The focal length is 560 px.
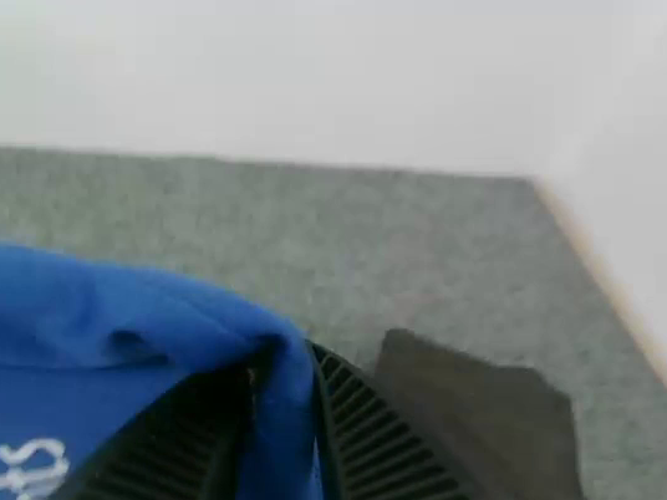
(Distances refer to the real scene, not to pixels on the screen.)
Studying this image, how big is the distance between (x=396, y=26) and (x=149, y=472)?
1.564 ft

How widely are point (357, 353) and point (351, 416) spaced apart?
1.090 ft

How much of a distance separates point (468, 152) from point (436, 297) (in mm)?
207

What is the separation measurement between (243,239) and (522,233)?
0.279m

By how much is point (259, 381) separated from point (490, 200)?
51.3 centimetres

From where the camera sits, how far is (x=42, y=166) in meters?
0.500

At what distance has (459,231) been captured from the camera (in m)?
0.550

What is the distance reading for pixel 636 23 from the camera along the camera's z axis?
1.740 feet

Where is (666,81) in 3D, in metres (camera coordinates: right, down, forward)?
(0.304, -0.154, 0.520)

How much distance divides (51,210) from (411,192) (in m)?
0.335

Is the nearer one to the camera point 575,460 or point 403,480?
point 403,480

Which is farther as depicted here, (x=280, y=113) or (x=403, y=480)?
(x=280, y=113)

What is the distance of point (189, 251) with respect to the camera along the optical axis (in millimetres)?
466

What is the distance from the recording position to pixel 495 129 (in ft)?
1.978

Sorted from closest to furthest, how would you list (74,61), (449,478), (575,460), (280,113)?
(449,478)
(575,460)
(74,61)
(280,113)

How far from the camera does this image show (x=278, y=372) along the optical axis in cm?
11.9

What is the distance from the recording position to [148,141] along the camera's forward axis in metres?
0.533

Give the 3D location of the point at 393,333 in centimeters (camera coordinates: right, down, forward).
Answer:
(4.8, 6.7, 44.7)

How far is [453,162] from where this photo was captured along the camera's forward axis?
2.042ft

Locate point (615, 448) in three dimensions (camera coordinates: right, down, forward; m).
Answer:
(0.210, 0.148, 0.422)

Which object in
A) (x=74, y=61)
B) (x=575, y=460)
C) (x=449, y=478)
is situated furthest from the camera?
(x=74, y=61)

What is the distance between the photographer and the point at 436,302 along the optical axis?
0.481 metres

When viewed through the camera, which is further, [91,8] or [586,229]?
[586,229]
